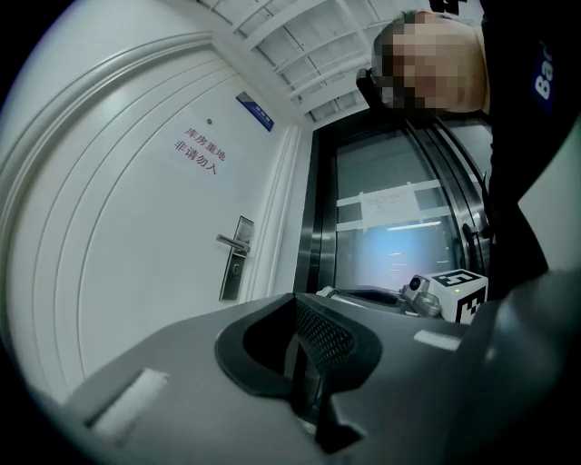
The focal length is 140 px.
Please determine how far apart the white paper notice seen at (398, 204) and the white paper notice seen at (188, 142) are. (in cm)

approx. 106.1 centimetres

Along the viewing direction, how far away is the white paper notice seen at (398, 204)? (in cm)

approx. 67.4 centimetres

